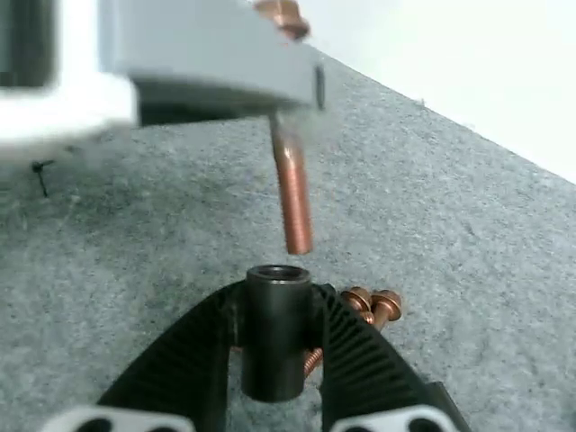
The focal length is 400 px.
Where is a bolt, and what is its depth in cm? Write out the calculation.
Pixel: (387, 301)
Opposite edges: (385, 290), (387, 321)
Apparent size = √((387 - 385)² + (321 - 290)²) = 31 px
Real size ≈ 1.7 cm
Depth = focal length × real size / apparent size = 400 × 1.7 / 31 = 21.9 cm
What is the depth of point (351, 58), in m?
0.501
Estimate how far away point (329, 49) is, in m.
0.518
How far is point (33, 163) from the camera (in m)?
0.272
